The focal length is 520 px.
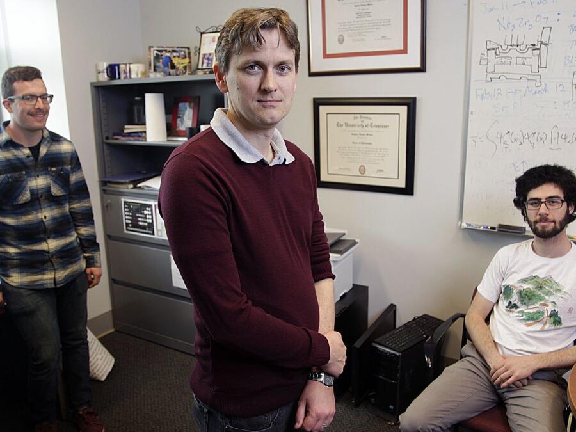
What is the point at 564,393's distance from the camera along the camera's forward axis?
70.6 inches

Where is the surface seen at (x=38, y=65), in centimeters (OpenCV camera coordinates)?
(-142, -86, 293)

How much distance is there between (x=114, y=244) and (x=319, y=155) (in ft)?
4.48

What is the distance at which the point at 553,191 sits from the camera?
192 centimetres

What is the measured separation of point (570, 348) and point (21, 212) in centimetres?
214

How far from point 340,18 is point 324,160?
0.72 meters

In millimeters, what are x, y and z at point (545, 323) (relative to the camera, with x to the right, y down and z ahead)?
(940, 392, 1896)

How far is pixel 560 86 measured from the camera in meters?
2.12

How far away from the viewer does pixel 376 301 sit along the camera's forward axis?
2.83m

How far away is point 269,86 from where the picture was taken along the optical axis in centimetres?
108

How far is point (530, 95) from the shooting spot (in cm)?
219

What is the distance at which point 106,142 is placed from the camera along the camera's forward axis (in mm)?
3059

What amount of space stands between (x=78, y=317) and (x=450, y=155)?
6.14 feet

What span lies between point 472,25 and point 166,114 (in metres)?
1.85

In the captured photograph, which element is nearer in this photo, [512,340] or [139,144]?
[512,340]

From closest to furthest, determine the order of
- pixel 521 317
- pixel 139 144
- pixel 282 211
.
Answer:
pixel 282 211 → pixel 521 317 → pixel 139 144

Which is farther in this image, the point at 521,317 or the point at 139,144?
the point at 139,144

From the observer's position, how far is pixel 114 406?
252 centimetres

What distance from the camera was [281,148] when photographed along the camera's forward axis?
4.00 feet

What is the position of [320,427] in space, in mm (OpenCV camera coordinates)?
(79, 509, 1241)

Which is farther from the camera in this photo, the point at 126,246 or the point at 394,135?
the point at 126,246

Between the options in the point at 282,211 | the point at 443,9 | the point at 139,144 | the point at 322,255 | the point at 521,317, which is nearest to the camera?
the point at 282,211

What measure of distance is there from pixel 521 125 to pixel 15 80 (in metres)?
2.09
